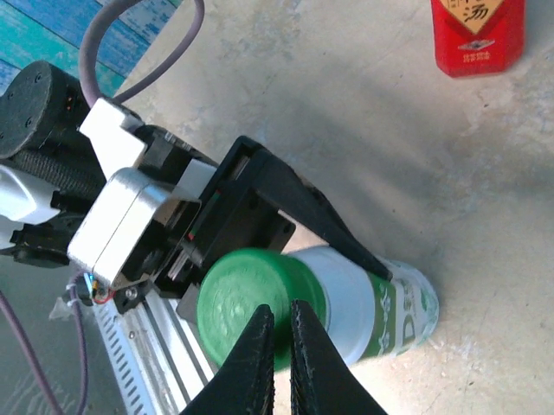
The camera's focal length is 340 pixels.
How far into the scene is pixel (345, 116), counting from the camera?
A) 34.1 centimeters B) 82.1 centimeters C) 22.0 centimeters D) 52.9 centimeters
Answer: A) 34.1 centimeters
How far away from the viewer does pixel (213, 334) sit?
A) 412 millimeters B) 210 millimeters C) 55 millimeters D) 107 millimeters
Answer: D) 107 millimeters
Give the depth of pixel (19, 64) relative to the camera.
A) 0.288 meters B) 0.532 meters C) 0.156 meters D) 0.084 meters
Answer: B) 0.532 meters
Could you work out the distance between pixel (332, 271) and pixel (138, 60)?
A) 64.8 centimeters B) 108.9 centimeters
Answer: A) 64.8 centimeters
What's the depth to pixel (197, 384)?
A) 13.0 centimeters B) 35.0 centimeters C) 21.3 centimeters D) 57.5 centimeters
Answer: B) 35.0 centimeters
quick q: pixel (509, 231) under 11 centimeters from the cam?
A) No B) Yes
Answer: A) No
